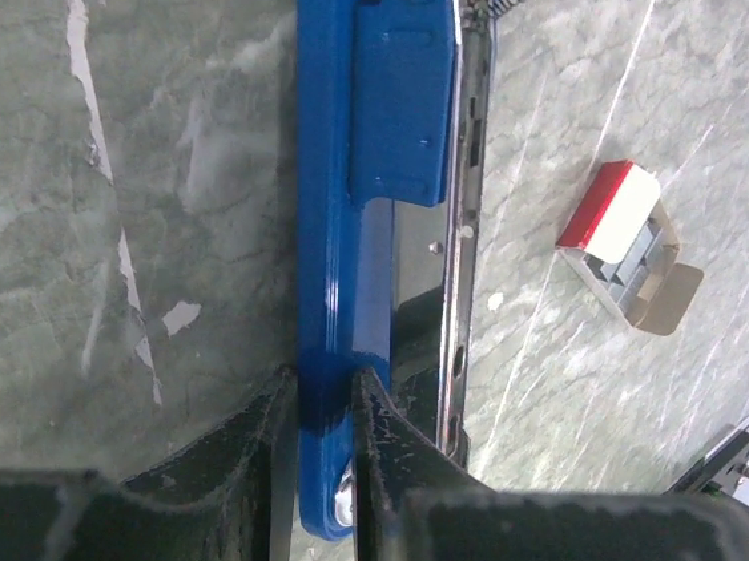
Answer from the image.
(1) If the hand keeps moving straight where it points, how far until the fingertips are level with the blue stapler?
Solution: Around 1.0 in.
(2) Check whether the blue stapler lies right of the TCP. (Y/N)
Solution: Y.
